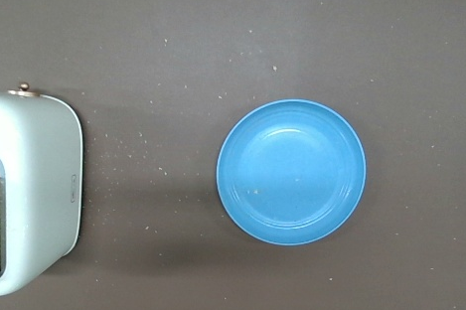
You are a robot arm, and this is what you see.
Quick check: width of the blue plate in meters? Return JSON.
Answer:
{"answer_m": 0.199}
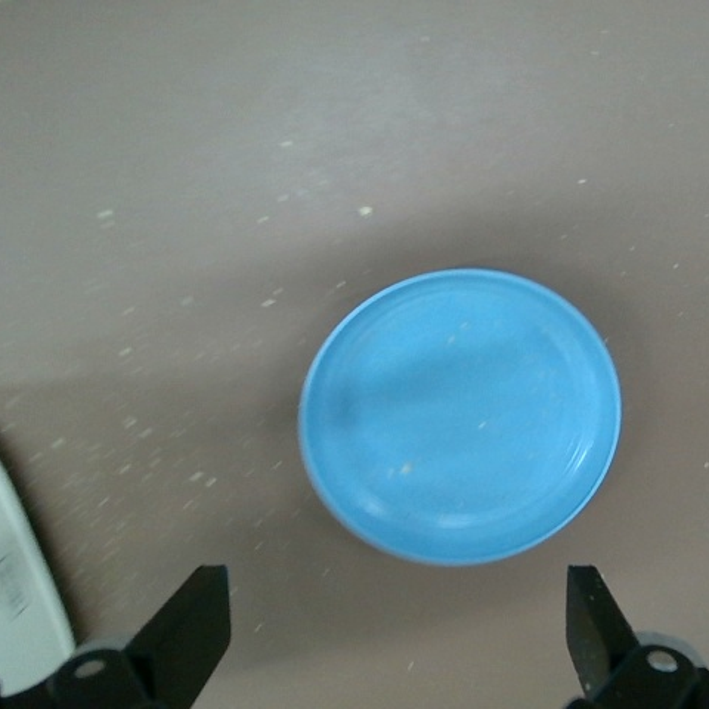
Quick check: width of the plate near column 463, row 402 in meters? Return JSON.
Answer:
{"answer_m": 0.201}
